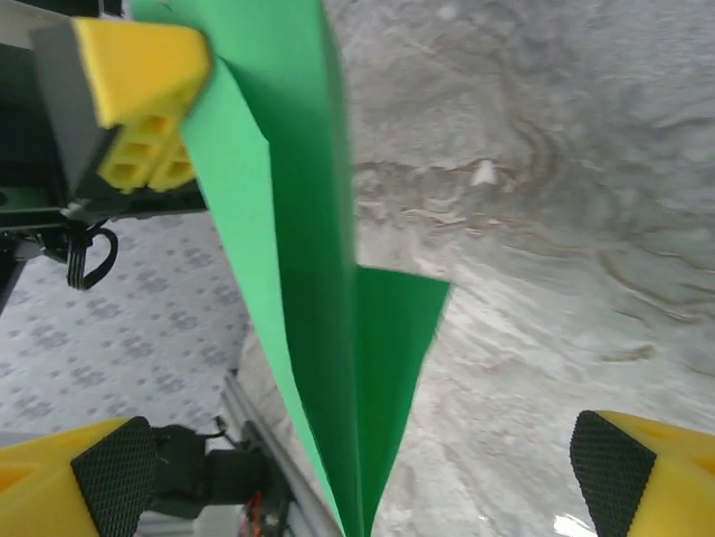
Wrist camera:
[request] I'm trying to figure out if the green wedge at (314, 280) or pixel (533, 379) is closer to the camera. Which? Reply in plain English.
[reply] Of the green wedge at (314, 280) and pixel (533, 379), the one in front from the camera's view is the green wedge at (314, 280).
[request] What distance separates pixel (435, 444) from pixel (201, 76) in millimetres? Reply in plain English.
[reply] As the crow flies, pixel (435, 444) to pixel (201, 76) is 247 mm.
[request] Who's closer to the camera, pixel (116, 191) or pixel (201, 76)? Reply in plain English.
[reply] Of pixel (201, 76) and pixel (116, 191), the one nearer the lens is pixel (201, 76).
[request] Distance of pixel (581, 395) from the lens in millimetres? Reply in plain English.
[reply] In this image, the depth of pixel (581, 395) is roughly 201 mm.
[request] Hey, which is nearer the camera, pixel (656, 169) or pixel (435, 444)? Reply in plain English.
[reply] Pixel (656, 169) and pixel (435, 444) differ in depth, and the closer of them is pixel (656, 169).
